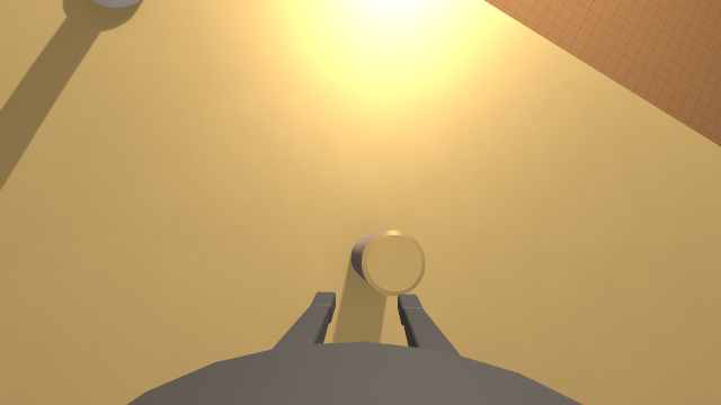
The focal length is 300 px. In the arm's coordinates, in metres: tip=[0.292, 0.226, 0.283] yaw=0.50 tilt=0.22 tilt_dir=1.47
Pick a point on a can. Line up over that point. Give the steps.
Can: at (389, 261)
Where the gripper would land: (342, 266)
Offset right in the picture ≈ 0.031 m
Offset up in the picture ≈ 0.013 m
Picture right, in the arm's axes = (cos(yaw), sin(yaw)) = (cos(0.50), sin(0.50)) = (0.878, 0.479)
Picture up, in the arm's axes = (-sin(yaw), cos(yaw)) = (-0.479, 0.878)
Move = offset right · picture right + offset up · picture up = 0.031 · (0.878, 0.479) + 0.013 · (-0.479, 0.878) = (0.021, 0.026) m
New position = tip + move = (0.292, 0.226) + (0.021, 0.026) = (0.313, 0.252) m
Distance to move = √(0.021² + 0.026²) = 0.033 m
Already lined up (within 0.02 m)? 0.033 ≥ 0.02, so no
